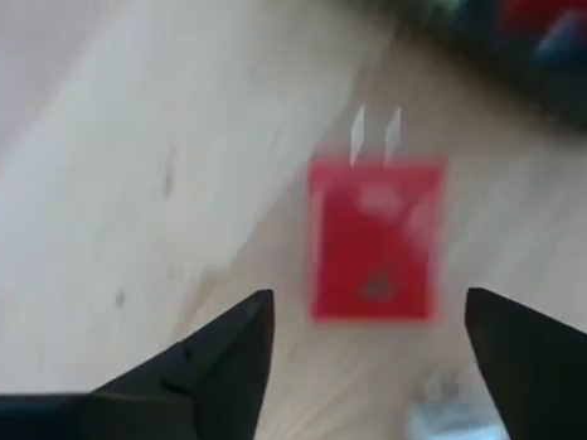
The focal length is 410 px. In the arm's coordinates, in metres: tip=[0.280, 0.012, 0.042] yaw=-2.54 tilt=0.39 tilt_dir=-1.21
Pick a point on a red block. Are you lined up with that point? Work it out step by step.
Red block: at (377, 237)
Where the gripper would land: (350, 289)
Gap right in the image ≈ 0.009 m
Gap up in the image ≈ 0.018 m
Image right, in the arm's axes = (cos(yaw), sin(yaw)) = (cos(-2.54), sin(-2.54)) = (-0.824, -0.566)
Image up, in the arm's axes = (-sin(yaw), cos(yaw)) = (0.566, -0.824)
Move = gap right × image right + gap up × image up = 0.009 × (-0.824, -0.566) + 0.018 × (0.566, -0.824) = (0.003, -0.020) m
Goal = tip + move = (0.280, 0.012) + (0.003, -0.020) = (0.283, -0.008) m
Length of the move = √(0.003² + (-0.020)²) = 0.02022 m
Lined up (within 0.02 m)? 0.02022 ≥ 0.02, so no
